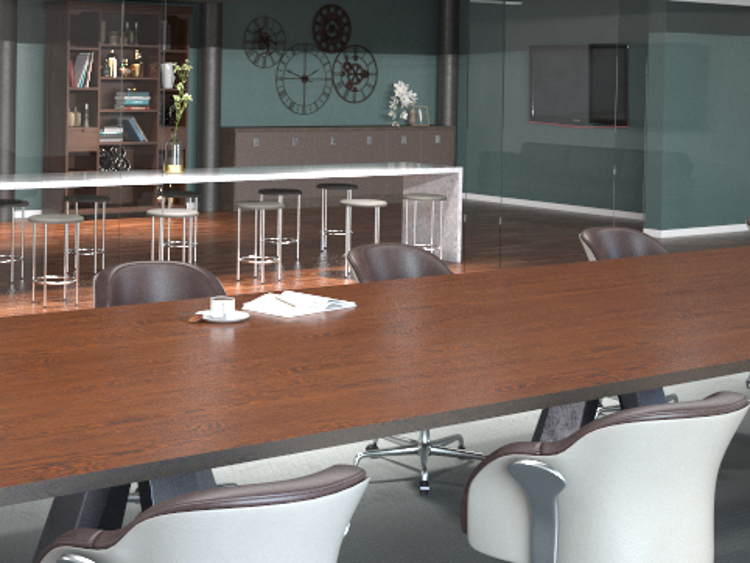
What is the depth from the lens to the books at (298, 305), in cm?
388.7
